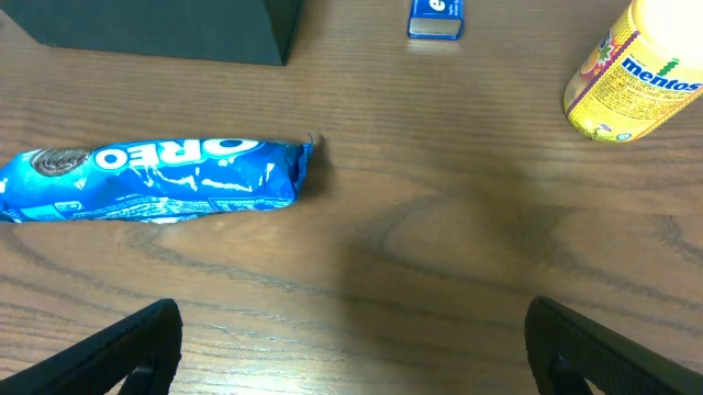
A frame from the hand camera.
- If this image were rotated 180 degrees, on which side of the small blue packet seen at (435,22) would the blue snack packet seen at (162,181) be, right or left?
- right
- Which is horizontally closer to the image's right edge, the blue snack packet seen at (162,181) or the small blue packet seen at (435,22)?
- the small blue packet
